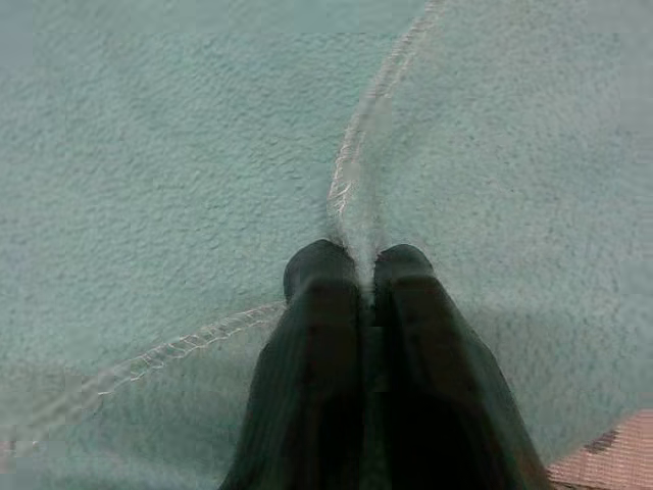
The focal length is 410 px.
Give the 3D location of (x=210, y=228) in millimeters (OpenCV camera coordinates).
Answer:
(-27, -3, 99)

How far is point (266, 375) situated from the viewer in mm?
62

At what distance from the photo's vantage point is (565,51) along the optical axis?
0.364 ft

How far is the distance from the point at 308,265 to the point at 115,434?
5.1 centimetres

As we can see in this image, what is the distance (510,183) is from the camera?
0.10 m

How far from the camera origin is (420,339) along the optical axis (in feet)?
0.21

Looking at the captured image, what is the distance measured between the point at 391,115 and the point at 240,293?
0.187 ft

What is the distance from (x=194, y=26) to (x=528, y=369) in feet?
0.38

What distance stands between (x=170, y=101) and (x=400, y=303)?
0.08 metres

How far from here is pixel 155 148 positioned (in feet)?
0.34

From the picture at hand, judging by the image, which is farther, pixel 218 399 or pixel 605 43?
pixel 605 43

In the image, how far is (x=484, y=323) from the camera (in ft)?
0.31

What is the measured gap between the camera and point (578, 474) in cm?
9.3

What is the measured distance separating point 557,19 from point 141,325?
5.13 inches

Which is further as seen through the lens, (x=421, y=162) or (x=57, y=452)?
(x=421, y=162)

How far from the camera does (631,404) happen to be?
90 millimetres

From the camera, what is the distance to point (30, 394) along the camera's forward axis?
3.40 inches

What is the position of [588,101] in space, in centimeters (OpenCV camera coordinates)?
(6.9, -3.7, 10.9)

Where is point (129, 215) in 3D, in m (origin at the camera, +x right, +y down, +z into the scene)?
(-0.046, -0.006, 0.098)

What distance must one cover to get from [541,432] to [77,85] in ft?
0.45
